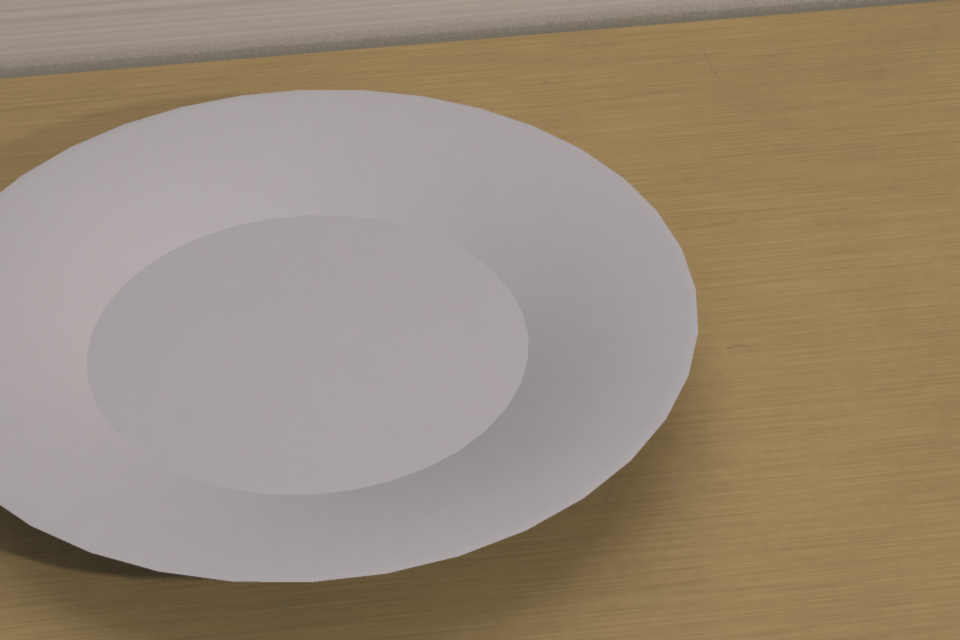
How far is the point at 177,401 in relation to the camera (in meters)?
0.657

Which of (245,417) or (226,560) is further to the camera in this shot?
(245,417)

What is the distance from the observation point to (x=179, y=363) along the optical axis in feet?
2.193

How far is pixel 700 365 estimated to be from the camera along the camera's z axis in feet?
2.203

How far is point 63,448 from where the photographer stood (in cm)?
63.4

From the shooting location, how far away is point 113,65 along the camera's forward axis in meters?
0.944

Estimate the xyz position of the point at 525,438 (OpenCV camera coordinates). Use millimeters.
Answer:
(11, 28, 636)

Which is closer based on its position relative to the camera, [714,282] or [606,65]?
[714,282]

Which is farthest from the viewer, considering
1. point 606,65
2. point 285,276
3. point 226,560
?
point 606,65

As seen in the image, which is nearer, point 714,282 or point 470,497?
point 470,497

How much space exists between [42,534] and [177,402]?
51 millimetres

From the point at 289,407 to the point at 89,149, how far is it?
11.2 cm

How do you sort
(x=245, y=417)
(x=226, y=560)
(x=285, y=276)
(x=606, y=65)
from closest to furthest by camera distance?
(x=226, y=560)
(x=245, y=417)
(x=285, y=276)
(x=606, y=65)

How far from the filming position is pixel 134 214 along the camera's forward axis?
709mm

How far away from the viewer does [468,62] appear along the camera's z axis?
78.2 centimetres

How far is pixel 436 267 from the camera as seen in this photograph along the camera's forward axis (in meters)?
0.698

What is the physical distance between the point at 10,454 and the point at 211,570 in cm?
6.7

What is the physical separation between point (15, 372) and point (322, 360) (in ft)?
0.250

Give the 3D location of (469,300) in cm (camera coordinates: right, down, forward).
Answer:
(-0.3, -0.5, 68.7)

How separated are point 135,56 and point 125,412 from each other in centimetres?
31.4

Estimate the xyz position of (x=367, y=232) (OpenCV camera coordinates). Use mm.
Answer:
(-30, -23, 710)

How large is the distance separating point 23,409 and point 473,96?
0.186 metres

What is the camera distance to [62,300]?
0.683m
